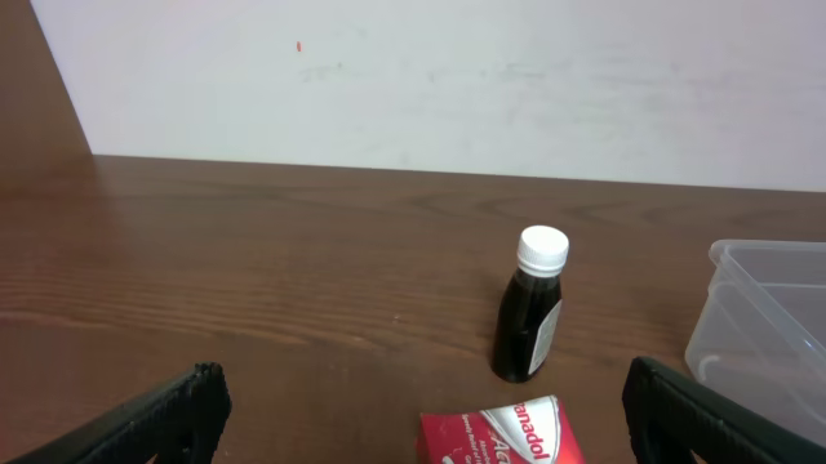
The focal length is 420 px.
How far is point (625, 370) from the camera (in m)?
0.31
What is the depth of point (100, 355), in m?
0.32
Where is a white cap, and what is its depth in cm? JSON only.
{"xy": [543, 250], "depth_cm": 25.3}
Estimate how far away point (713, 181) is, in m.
0.57
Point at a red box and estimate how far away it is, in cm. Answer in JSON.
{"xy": [502, 437], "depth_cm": 22.7}
